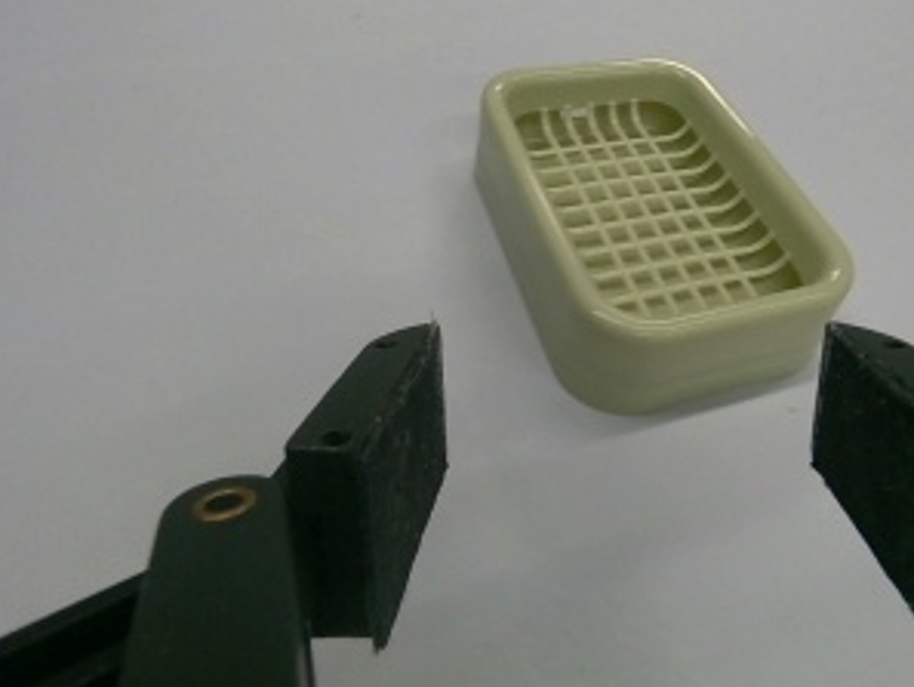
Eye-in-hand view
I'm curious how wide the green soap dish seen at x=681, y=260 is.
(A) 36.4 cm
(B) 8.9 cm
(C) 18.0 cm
B
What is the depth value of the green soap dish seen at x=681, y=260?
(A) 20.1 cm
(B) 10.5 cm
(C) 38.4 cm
A
